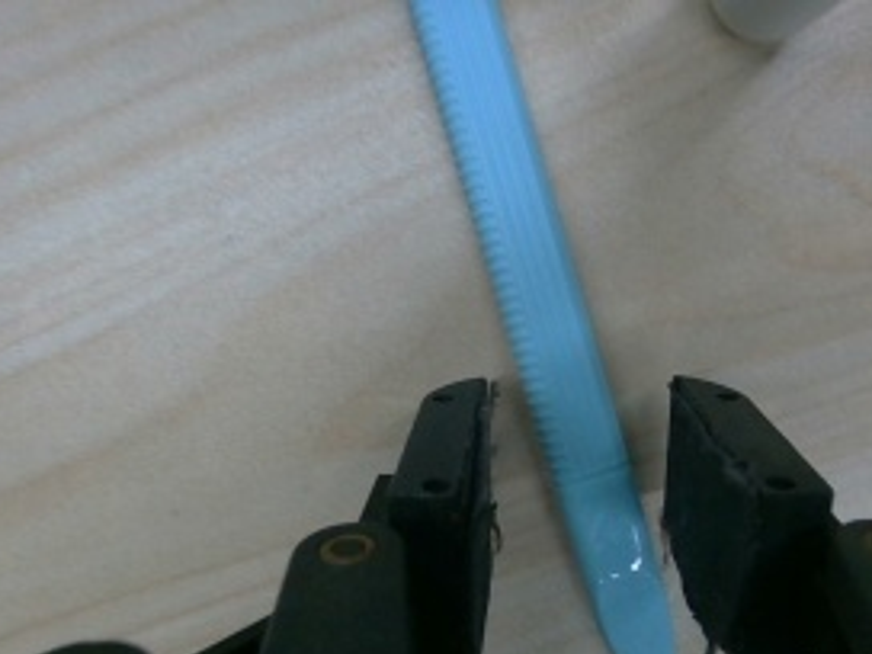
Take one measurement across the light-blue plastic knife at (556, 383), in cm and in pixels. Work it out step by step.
True span ~ 1.3 cm
Edge pixels: (527, 392), (604, 369)
Apparent span = sqrt((604 - 527)**2 + (392 - 369)**2) = 80 px
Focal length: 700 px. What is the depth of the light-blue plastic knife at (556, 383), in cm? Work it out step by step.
Distance from the camera = focal length * true span / apparent span = 700 * 1.3 / 80 = 11.4 cm
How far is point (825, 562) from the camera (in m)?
0.068
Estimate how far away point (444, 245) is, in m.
0.109
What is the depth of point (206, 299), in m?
0.109
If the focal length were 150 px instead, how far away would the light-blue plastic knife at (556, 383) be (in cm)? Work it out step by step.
Distance from the camera = focal length * true span / apparent span = 150 * 1.3 / 80 = 2.4 cm
